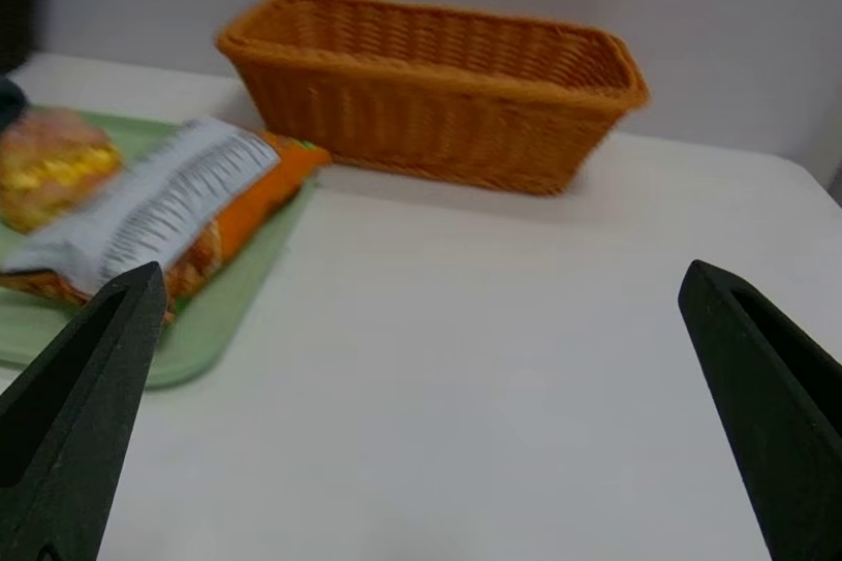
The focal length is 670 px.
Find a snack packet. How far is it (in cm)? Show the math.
Position in the image: (185, 206)
Edges: (123, 171), (204, 285)
Size in pixels = √((204 - 123)² + (285 - 171)²) = 140 px
True size ≈ 7.3 cm
Depth = focal length × true size / size in pixels = 670 × 7.3 / 140 = 34.9 cm
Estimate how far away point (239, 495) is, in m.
0.255
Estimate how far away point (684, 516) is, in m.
0.264
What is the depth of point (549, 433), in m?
0.294
